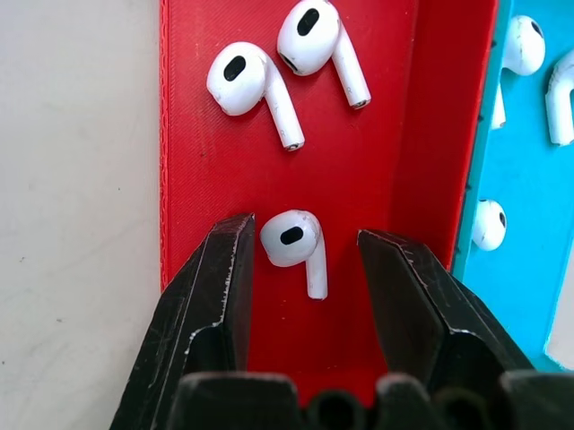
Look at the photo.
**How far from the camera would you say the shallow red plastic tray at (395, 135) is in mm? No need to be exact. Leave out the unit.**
110

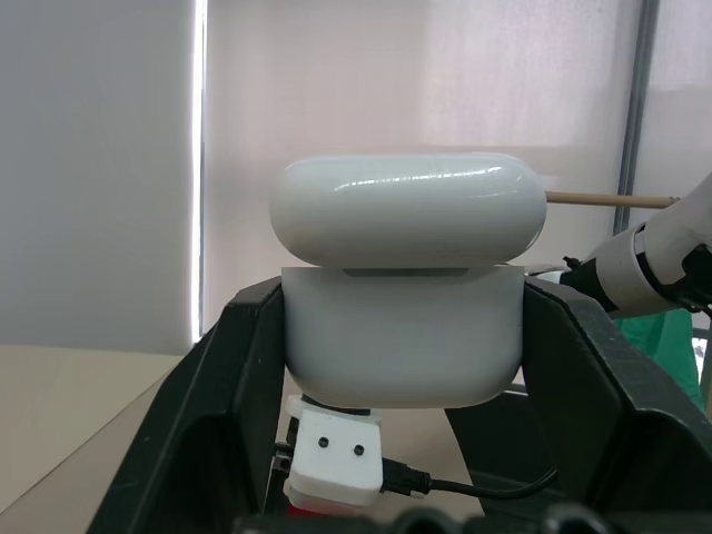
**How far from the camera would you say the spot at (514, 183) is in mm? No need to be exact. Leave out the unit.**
77

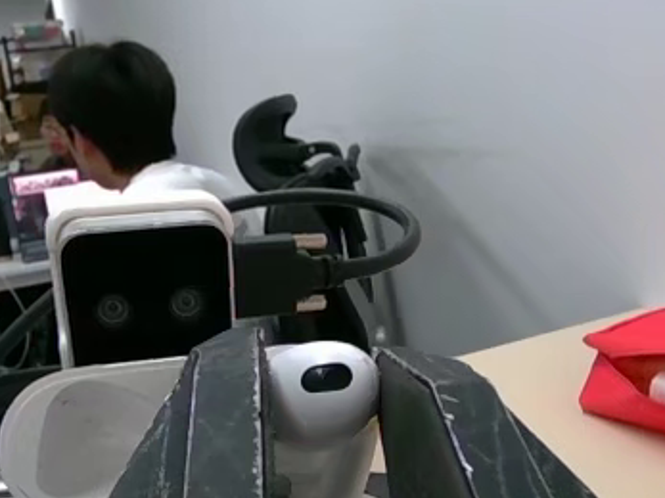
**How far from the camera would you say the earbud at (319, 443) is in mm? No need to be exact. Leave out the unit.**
95

